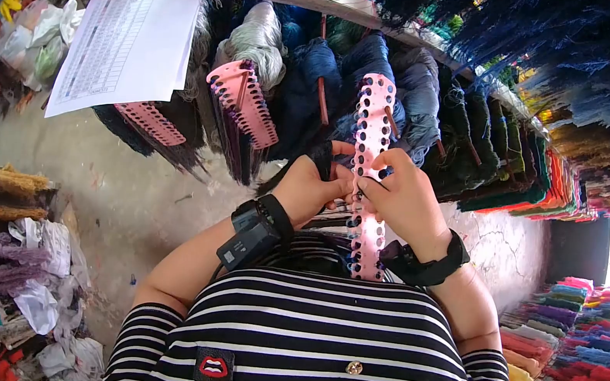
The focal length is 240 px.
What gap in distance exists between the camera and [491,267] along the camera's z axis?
1895 millimetres

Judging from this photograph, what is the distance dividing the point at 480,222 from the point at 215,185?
232.4 centimetres

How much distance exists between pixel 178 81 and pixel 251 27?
127 mm

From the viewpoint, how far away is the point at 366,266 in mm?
301

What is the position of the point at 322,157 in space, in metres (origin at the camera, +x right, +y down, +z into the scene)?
(0.023, -0.043, 0.303)

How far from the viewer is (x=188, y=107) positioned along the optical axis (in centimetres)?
42.1

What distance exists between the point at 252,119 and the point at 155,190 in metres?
1.109

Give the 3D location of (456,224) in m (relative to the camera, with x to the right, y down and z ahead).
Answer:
(1.363, 0.293, 1.818)

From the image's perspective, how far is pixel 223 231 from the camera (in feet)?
0.901

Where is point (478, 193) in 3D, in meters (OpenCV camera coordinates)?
(0.617, 0.005, 0.684)

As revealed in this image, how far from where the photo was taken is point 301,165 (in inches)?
11.64

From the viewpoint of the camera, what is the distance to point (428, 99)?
1.132 feet

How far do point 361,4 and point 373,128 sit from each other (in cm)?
23.0

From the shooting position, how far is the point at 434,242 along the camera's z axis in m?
0.229

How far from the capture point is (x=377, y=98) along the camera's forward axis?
301 mm

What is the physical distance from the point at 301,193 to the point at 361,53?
0.270 m

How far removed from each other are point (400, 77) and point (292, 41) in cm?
21.7

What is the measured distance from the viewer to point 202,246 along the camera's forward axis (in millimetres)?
268
